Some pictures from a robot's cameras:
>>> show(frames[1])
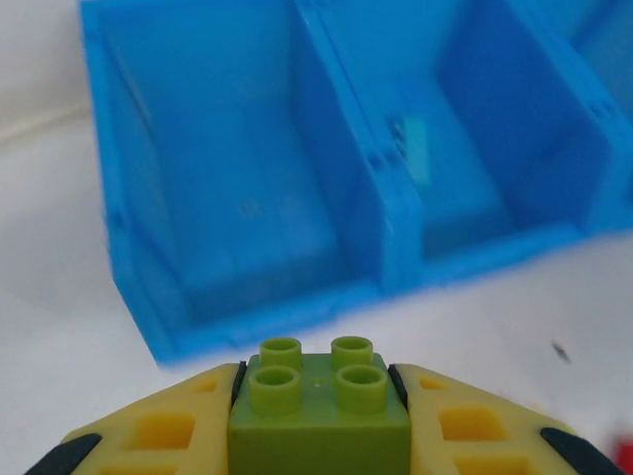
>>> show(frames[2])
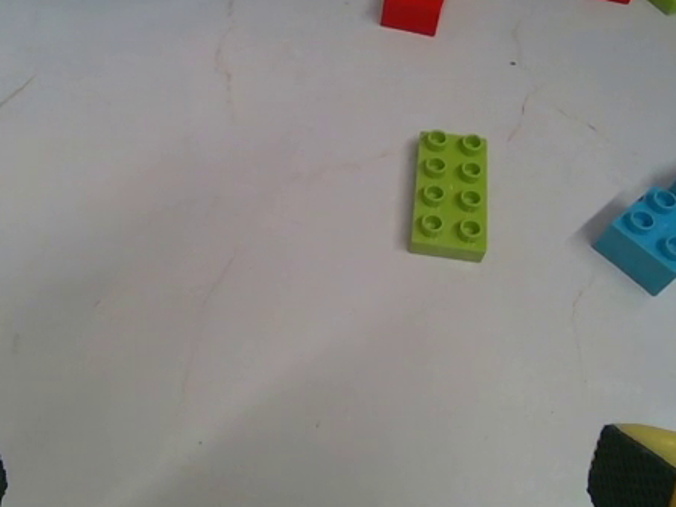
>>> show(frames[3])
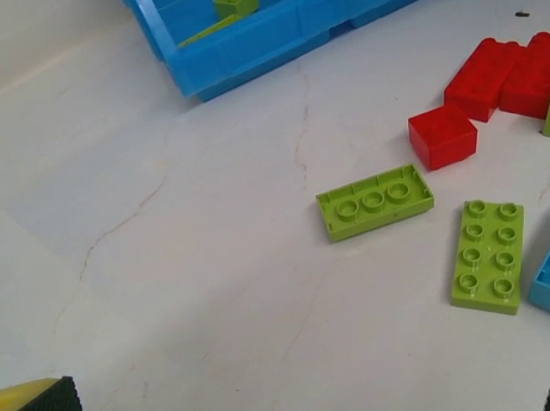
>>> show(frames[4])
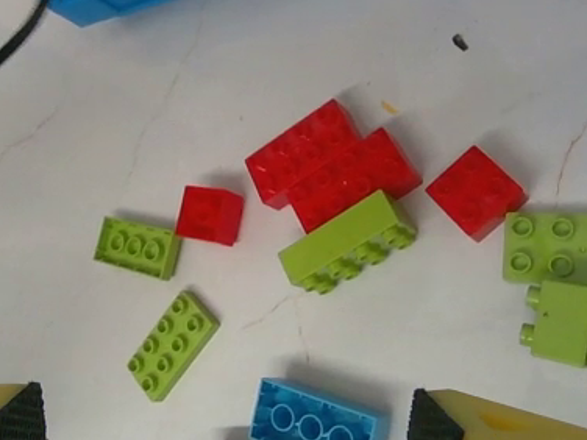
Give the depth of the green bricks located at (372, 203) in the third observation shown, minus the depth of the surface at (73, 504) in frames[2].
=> 7.6 cm
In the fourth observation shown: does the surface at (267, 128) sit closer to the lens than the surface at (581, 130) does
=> no
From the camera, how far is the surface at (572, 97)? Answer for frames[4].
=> 30.1 cm
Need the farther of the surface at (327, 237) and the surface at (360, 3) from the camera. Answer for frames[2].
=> the surface at (360, 3)
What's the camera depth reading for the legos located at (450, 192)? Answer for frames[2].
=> 27.0 cm
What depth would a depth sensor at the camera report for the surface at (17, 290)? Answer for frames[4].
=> 45.7 cm
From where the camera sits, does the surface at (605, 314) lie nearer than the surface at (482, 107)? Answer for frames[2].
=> yes
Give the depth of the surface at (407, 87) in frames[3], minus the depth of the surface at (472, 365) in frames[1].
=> 5.9 cm
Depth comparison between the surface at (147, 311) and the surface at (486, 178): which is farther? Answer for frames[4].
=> the surface at (147, 311)
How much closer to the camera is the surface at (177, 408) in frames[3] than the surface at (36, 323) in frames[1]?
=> 4.5 cm
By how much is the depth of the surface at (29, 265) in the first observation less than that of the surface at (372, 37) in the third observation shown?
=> 10.9 cm
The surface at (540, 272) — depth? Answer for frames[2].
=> 26.3 cm
